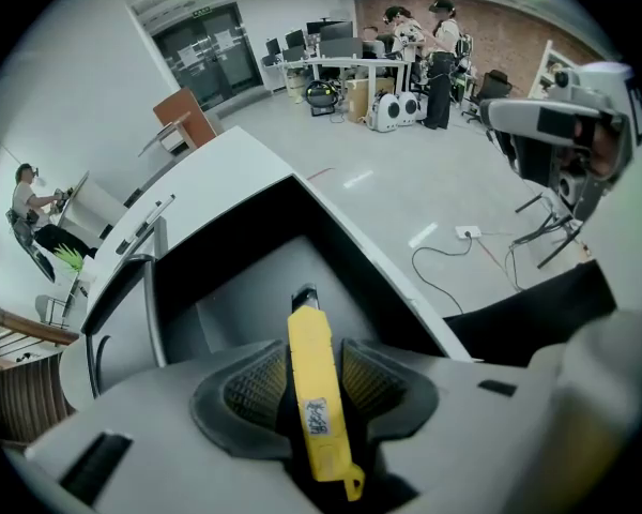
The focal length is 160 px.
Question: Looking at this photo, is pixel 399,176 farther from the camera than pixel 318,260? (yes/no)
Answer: Yes.

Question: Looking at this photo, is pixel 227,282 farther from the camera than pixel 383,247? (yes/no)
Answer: No.

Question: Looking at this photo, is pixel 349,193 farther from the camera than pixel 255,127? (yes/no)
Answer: No.

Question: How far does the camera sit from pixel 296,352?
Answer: 9.6 cm.

